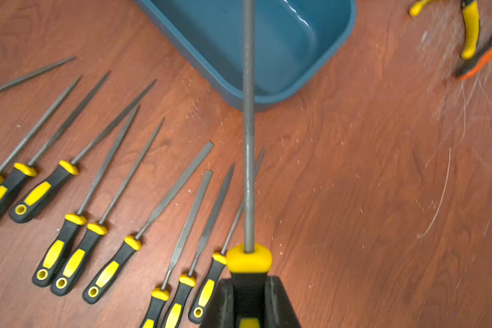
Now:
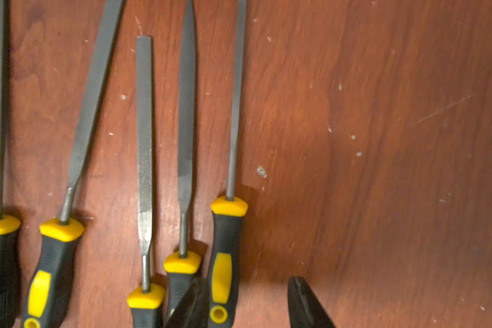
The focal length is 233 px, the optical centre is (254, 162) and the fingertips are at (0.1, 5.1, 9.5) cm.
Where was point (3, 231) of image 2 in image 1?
[102, 233]
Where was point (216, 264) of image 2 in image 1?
[206, 285]
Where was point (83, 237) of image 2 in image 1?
[137, 250]
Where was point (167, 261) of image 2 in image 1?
[181, 276]
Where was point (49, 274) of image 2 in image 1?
[118, 264]
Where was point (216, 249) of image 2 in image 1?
[208, 277]
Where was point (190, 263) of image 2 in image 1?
[193, 281]
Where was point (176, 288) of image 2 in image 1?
[181, 292]
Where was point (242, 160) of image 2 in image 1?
[232, 238]
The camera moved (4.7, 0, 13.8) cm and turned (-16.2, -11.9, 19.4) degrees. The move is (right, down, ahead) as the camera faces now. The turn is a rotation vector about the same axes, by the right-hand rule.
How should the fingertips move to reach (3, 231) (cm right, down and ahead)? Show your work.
Same point in image 1: (102, 233)
Lens distortion: small
Corrected for the turn = (102, 233) rotated by (16.2, 11.9, -19.4) degrees = (186, 194)
Shift in x = 186 − 3 = 183 px
Pixels from centre = 186 − 254 = -68 px
Depth = (focal length × move right − pixels from centre × move ahead) / shift = (233 × 4.7 − (-68) × 13.8) / 183 = (1095.1 − (-938.4)) / 183 = 2033.5 / 183 = 11.1 cm
Right of the camera ≈ -12.0 cm
Down from the camera ≈ 3.1 cm
From the fingertips = (right, down, depth) − fingertips = (-12.0, 3.1, 11.1) − (0.1, 5.1, 9.5) = (-12.1, -2.0, 1.6) cm
Between the fingers? no
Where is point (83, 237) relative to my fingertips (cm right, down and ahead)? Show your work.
Same point in image 1: (137, 250)
Lens distortion: small
Corrected for the turn = (137, 250) rotated by (16.2, 11.9, -19.4) degrees = (218, 199)
Shift in x = 218 − 83 = 135 px
Pixels from centre = 218 − 254 = -36 px
Depth = (focal length × move right − pixels from centre × move ahead) / shift = (233 × 4.7 − (-36) × 13.8) / 135 = (1095.1 − (-496.8)) / 135 = 1591.9 / 135 = 11.8 cm
Right of the camera ≈ -8.6 cm
Down from the camera ≈ 3.6 cm
From the fingertips = (right, down, depth) − fingertips = (-8.6, 3.6, 11.8) − (0.1, 5.1, 9.5) = (-8.7, -1.5, 2.3) cm
Between the fingers? no
